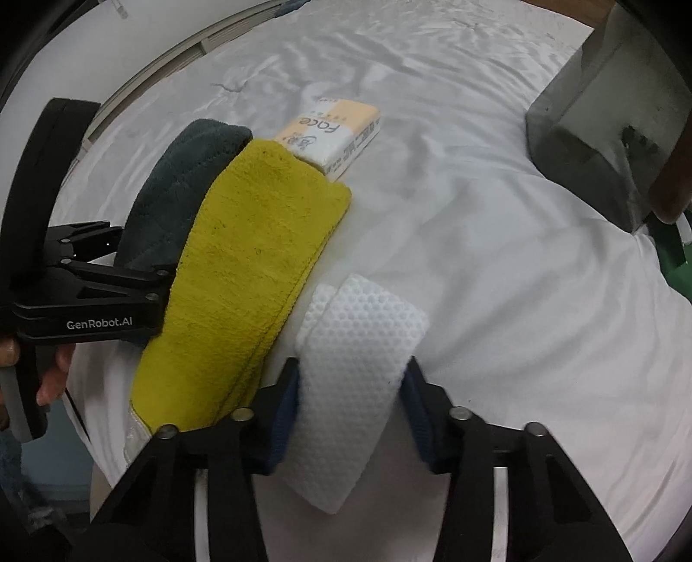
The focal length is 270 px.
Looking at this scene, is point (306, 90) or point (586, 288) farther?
point (306, 90)

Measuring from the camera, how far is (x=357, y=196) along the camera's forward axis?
15.2 centimetres

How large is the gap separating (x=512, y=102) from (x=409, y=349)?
25.9cm

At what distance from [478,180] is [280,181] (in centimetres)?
11.8

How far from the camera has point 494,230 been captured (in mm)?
133

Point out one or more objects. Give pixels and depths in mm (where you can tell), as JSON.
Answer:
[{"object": "dark teal towel", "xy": [181, 190], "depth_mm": 131}, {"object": "brown handle", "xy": [673, 181]}, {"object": "small white waffle cloth", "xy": [359, 345], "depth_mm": 110}, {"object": "yellow-green towel", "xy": [254, 269], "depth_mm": 119}]

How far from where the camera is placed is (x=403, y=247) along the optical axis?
136 mm

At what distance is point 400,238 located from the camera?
13.9 cm

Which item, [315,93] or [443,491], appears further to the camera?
[315,93]

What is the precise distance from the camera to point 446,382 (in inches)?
4.36

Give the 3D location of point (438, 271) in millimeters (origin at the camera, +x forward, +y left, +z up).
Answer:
(129, -41, 12)

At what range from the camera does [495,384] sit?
10.7 cm

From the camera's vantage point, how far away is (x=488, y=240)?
13.1 cm

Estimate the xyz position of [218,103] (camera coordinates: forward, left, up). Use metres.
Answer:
(0.236, 0.164, 0.234)

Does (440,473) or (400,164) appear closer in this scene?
(440,473)

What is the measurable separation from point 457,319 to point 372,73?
26.2cm

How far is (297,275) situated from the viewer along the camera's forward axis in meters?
0.13

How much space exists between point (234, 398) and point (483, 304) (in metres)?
0.12
